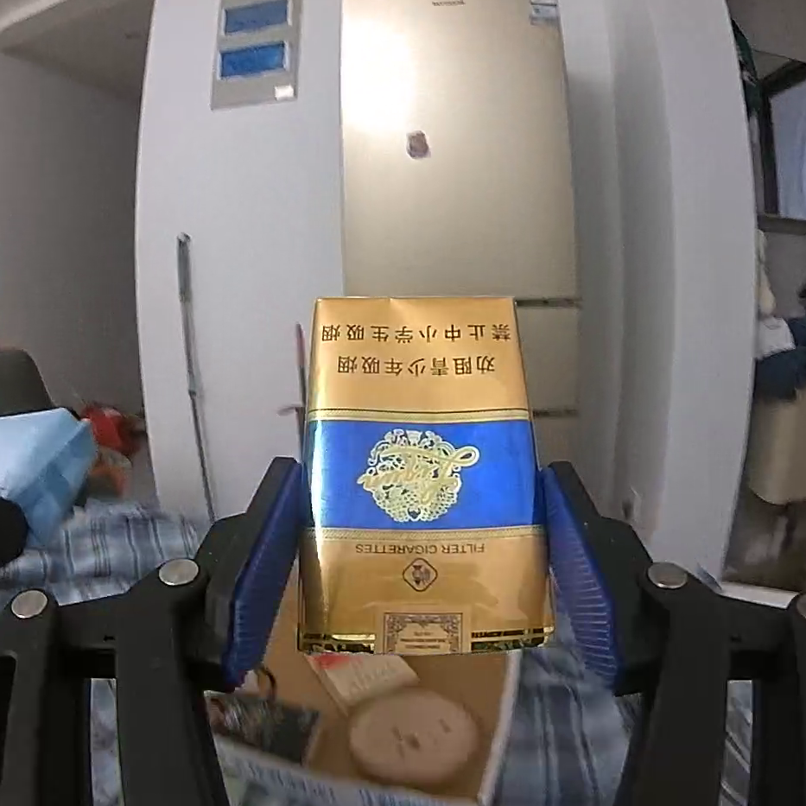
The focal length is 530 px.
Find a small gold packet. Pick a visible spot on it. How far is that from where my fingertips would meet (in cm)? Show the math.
Where the fingertips would meet: pixel (420, 480), depth ≈ 12.9 cm
Small gold packet: pixel (425, 542), depth ≈ 10.5 cm
Forward = object depth - fingertip depth = 10.5 - 12.9 = -2.4 cm
Right of the fingertips ≈ 0.1 cm
Down from the fingertips ≈ 0.7 cm
Total distance = √(forward² + right² + down²) = √((-2.4)² + 0.1² + 0.7²) = 2.5 cm
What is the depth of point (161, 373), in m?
1.809
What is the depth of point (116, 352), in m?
3.255
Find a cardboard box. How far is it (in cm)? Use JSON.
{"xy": [483, 683], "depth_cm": 32.8}
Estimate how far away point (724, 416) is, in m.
1.193
